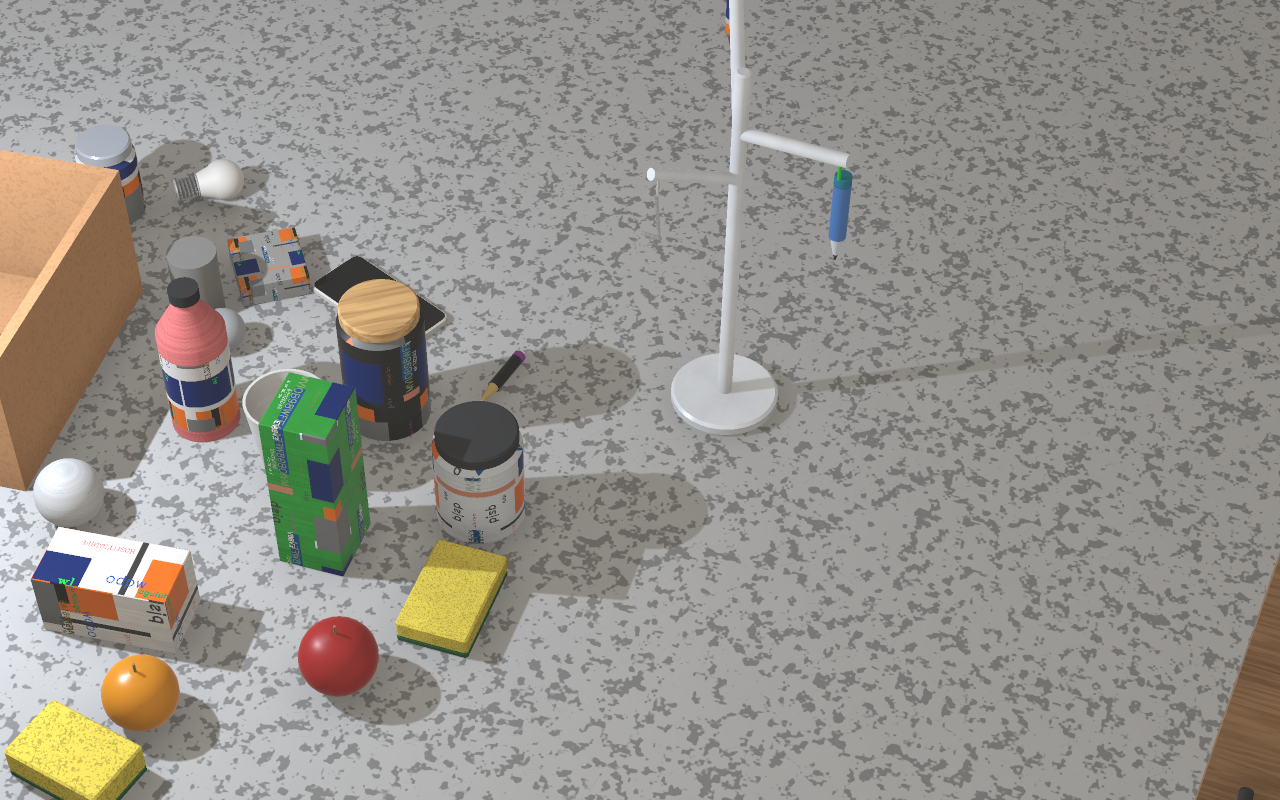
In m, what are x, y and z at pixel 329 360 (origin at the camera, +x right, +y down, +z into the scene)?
(-0.327, -0.042, 2.313)

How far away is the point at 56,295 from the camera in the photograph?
216.7 cm

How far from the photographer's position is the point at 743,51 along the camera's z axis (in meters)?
2.057

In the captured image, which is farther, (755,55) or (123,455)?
(755,55)

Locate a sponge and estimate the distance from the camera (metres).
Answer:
[452,598], 2.058 metres

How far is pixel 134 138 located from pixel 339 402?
71.4cm

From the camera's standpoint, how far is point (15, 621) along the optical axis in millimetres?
2064

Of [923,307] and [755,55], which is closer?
[923,307]

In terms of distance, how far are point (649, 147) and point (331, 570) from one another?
28.28 inches

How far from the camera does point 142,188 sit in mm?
2454

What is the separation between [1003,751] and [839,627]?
0.646 ft

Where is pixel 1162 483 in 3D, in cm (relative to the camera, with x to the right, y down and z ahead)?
(52.4, 8.4, 220.7)

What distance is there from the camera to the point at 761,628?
2071 millimetres

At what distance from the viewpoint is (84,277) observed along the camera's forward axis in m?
2.225

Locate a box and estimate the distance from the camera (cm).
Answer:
(315, 473), 200.8 cm

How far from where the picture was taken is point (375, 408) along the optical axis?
219.2cm

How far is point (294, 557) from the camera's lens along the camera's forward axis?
6.918 ft

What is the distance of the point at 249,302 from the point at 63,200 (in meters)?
0.220

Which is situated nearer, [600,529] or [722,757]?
[722,757]
